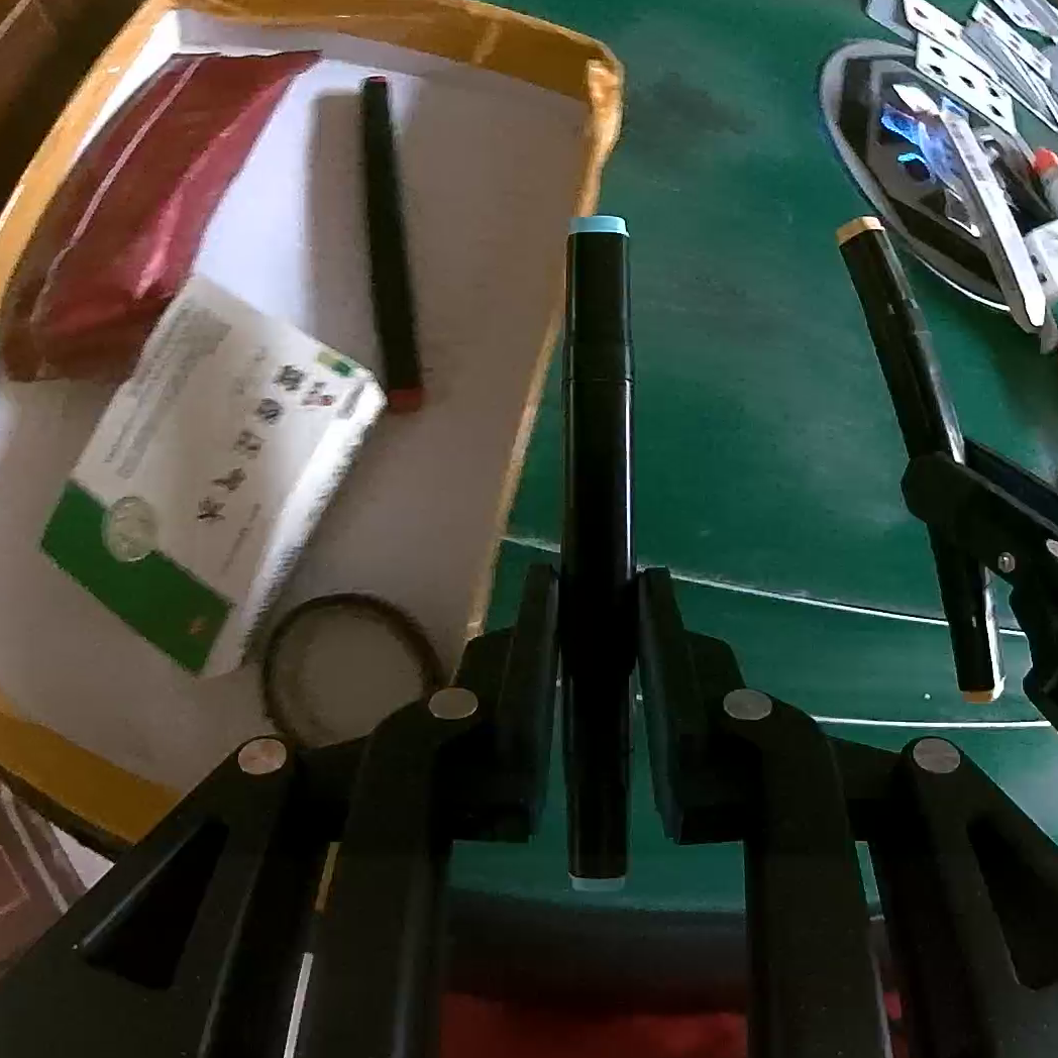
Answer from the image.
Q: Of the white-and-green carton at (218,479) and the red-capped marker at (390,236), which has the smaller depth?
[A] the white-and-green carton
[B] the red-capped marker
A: A
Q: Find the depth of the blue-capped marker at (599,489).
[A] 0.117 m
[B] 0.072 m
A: A
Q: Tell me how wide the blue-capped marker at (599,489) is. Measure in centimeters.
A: 1.3 cm
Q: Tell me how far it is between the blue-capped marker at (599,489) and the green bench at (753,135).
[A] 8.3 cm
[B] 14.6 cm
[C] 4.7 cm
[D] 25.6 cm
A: D
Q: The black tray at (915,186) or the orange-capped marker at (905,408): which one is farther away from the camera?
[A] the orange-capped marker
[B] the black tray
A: B
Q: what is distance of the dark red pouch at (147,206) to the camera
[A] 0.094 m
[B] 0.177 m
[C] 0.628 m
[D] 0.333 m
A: B
